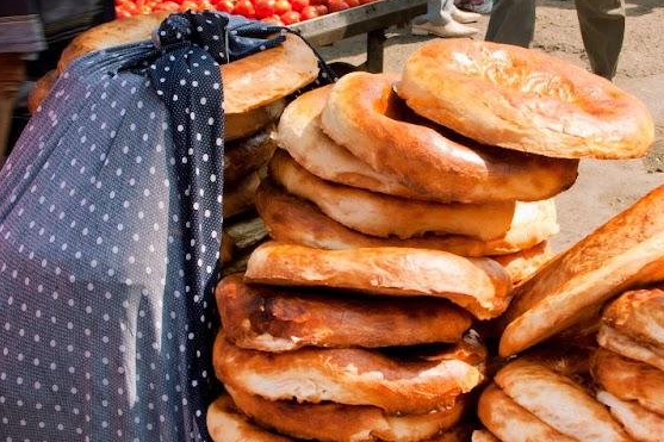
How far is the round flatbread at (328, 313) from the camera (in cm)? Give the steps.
Opposite edges: (215, 297), (472, 326)
Actual span ≈ 34.0 cm
Apparent span = sqrt((472 - 215)^2 + (326 - 297)^2) = 259 px
Focal length ≈ 1440 px
Distance from the camera = focal length * actual span / apparent span = 1440 * 34.0 / 259 = 189.0 cm
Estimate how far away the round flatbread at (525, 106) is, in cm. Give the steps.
Opposite edges: (400, 76), (654, 131)
Actual span ≈ 37.2 cm
Apparent span = sqrt((654 - 400)^2 + (131 - 76)^2) = 260 px
Distance from the camera = focal length * actual span / apparent span = 1440 * 37.2 / 260 = 206.0 cm
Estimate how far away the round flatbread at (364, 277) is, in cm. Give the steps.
Opposite edges: (252, 252), (510, 293)
Actual span ≈ 34.3 cm
Apparent span = sqrt((510 - 252)^2 + (293 - 252)^2) = 261 px
Distance from the camera = focal length * actual span / apparent span = 1440 * 34.3 / 261 = 189.2 cm
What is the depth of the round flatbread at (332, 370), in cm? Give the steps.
Opposite edges: (214, 371), (483, 378)
Actual span ≈ 34.6 cm
Apparent span = sqrt((483 - 214)^2 + (378 - 371)^2) = 269 px
Distance from the camera = focal length * actual span / apparent span = 1440 * 34.6 / 269 = 185.2 cm
